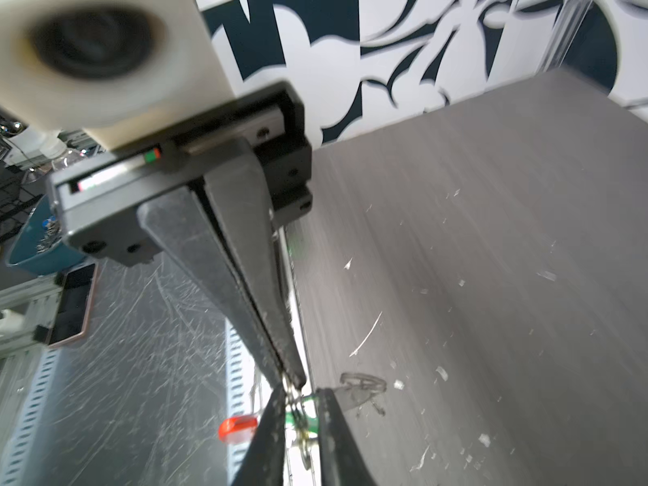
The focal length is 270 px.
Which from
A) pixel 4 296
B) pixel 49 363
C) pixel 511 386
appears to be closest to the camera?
pixel 511 386

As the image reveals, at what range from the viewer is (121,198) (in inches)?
3.55

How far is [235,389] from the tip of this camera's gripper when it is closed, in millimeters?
364

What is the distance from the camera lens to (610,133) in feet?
1.83

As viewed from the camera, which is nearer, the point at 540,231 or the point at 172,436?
the point at 172,436

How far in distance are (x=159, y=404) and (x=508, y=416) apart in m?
0.48

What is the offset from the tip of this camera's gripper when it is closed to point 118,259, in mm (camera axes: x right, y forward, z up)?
(-82, 20, 45)

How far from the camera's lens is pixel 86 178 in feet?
0.31

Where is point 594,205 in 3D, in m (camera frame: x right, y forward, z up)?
(0.438, 0.481, 0.057)

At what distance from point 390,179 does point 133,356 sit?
576 mm

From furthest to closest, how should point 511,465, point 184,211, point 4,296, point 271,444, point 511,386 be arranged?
1. point 4,296
2. point 511,386
3. point 511,465
4. point 184,211
5. point 271,444

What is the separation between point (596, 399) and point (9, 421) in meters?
0.86

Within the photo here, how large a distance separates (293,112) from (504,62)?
2.728ft

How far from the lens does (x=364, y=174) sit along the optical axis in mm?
600

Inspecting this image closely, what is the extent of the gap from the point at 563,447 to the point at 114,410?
60.5cm

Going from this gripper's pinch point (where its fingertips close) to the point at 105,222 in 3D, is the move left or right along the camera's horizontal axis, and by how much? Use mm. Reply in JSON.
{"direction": "left", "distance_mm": 68}

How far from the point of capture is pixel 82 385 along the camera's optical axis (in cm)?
43.3

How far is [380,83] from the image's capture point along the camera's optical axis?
0.67 m

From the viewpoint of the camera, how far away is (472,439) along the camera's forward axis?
0.34 m

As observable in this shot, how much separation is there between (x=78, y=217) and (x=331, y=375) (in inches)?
14.67

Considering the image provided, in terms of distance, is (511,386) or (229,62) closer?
(511,386)

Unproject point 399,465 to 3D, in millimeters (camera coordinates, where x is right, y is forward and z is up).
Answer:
(89, 332, -250)

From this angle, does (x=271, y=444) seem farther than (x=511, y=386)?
No

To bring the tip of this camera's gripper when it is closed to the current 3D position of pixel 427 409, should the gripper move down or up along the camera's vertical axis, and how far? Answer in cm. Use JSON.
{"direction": "down", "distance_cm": 14.9}

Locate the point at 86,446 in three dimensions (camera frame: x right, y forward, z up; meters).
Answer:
(-0.361, 0.380, -0.289)

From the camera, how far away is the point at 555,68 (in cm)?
68.7

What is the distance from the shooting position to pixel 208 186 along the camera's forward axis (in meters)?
0.09
